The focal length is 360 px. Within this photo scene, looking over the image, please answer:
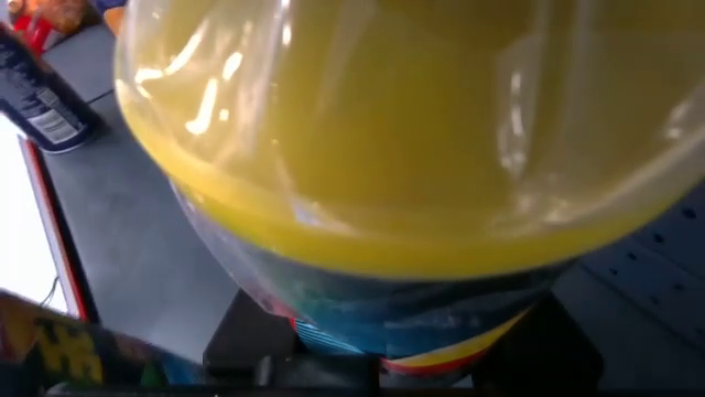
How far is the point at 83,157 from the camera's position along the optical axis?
36.5 cm

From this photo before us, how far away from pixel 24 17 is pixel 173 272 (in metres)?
0.495

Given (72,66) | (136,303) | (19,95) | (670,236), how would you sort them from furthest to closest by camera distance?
(72,66) > (19,95) > (136,303) > (670,236)

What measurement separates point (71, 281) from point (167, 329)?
4.14 inches

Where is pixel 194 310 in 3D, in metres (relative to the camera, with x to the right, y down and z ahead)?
(-0.109, 0.079, 0.255)

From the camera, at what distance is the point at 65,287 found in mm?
285

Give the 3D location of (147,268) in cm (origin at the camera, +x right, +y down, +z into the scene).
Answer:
(-15.6, 5.5, 28.0)

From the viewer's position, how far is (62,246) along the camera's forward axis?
308 millimetres

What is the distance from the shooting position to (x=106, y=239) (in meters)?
0.301

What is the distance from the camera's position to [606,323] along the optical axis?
8.63 inches

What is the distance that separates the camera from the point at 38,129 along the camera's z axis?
35.3cm

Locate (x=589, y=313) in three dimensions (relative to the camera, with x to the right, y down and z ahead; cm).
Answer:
(14.9, 7.2, 22.3)

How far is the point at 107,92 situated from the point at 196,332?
1.121 feet

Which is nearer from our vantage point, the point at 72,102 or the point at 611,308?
the point at 611,308

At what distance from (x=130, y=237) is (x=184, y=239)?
1.90 inches

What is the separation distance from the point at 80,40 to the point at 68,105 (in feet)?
0.772

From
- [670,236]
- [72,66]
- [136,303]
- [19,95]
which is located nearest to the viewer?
[670,236]

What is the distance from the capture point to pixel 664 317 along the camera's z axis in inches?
8.36

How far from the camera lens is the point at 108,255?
0.291m

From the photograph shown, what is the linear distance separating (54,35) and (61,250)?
1.305 feet

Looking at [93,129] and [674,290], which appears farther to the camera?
[93,129]

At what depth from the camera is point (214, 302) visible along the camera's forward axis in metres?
0.257
